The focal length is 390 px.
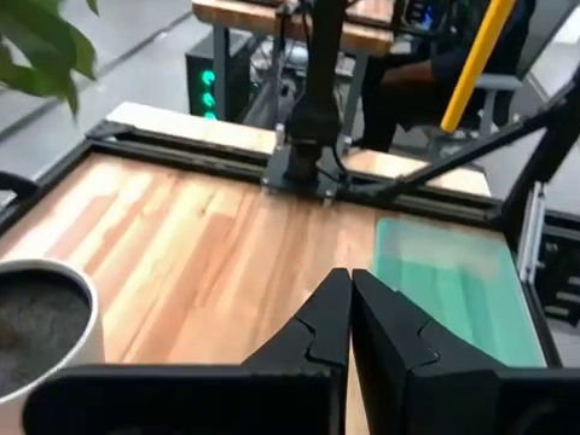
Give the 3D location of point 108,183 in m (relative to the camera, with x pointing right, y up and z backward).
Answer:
(-0.292, 0.055, -0.654)

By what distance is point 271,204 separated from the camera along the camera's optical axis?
0.650m

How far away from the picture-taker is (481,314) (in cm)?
51.3

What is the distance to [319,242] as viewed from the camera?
0.593 m

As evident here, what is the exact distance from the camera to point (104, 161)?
696mm

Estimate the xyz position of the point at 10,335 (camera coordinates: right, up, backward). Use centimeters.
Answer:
(-21.1, -8.9, -31.0)

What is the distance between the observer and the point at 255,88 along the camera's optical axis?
8.168 ft

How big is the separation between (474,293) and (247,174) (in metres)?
0.410

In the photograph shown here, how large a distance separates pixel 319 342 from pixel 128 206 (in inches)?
23.86

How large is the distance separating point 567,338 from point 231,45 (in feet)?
6.457

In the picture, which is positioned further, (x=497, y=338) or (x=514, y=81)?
(x=514, y=81)

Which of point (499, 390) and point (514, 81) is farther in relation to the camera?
point (514, 81)

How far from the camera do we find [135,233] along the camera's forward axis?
1.880 ft

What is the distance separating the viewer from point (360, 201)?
26.30 inches

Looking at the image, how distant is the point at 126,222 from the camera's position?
58.8 cm

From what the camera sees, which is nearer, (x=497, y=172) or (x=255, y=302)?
(x=255, y=302)

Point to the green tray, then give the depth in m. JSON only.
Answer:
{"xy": [451, 296], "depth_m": 0.533}

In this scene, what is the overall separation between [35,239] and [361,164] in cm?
54.1
